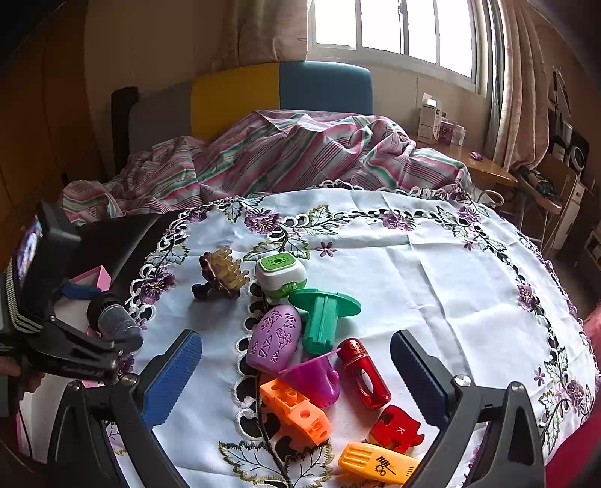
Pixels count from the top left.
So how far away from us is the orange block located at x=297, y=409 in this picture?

145 millimeters

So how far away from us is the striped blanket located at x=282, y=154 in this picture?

550 millimeters

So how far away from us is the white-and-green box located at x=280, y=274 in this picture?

239 millimeters

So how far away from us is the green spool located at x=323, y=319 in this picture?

211 millimeters

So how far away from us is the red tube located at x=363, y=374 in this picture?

182 millimeters

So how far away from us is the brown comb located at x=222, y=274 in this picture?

240 millimeters

